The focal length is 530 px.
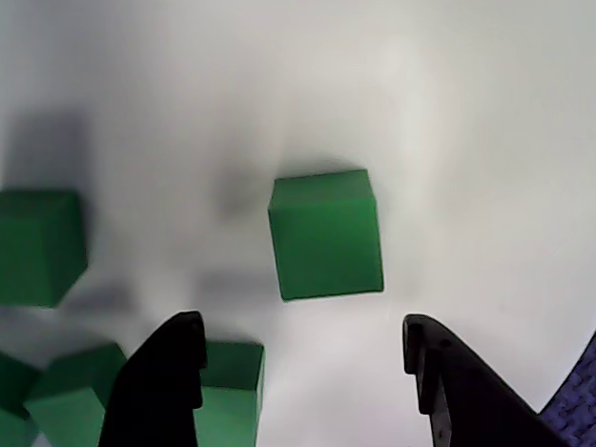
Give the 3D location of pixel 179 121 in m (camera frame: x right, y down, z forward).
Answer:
(-0.026, -0.022, 0.111)

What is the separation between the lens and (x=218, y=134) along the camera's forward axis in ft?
0.367

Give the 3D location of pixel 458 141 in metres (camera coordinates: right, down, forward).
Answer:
(0.036, -0.019, 0.113)

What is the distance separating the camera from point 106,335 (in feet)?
0.411

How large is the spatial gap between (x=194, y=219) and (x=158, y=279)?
0.018 meters

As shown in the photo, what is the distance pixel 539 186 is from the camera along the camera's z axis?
0.115m

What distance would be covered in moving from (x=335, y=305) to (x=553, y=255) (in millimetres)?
57

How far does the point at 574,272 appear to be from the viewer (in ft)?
0.396

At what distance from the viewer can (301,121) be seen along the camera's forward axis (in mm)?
111

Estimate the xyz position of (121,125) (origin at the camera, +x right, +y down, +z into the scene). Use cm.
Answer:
(-4.1, -2.2, 11.1)

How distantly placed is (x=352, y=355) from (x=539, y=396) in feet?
0.195

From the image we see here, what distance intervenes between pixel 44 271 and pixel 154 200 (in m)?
0.032

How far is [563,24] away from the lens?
0.343 feet

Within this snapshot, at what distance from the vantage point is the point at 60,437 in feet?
0.354

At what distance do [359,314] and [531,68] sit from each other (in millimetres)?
72

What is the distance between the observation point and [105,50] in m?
0.106

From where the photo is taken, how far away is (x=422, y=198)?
11.6cm

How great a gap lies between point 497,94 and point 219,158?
2.54 inches
